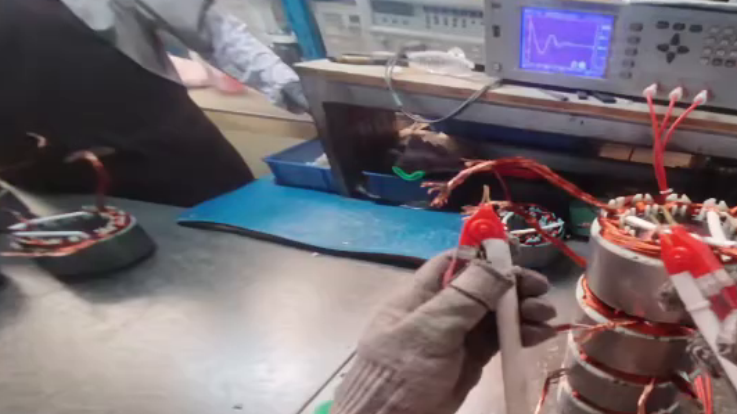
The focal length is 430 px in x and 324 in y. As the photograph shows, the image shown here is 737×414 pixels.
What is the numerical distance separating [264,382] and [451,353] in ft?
1.268

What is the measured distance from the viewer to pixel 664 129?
440 millimetres

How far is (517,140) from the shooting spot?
987mm

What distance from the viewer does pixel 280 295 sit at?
0.680 meters

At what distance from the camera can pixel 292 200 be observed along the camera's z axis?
90.6 centimetres

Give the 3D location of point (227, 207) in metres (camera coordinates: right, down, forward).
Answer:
(-0.211, 0.009, 0.901)

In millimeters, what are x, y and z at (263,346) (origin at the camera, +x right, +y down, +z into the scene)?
(-119, 225, 599)

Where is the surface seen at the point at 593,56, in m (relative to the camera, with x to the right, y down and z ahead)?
(0.276, -0.264, 0.537)

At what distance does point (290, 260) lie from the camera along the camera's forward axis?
73.8 centimetres

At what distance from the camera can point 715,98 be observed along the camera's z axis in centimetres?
45.9

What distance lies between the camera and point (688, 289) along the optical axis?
6.00 inches

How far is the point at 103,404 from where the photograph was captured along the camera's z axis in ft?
1.799

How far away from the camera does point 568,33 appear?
0.546m
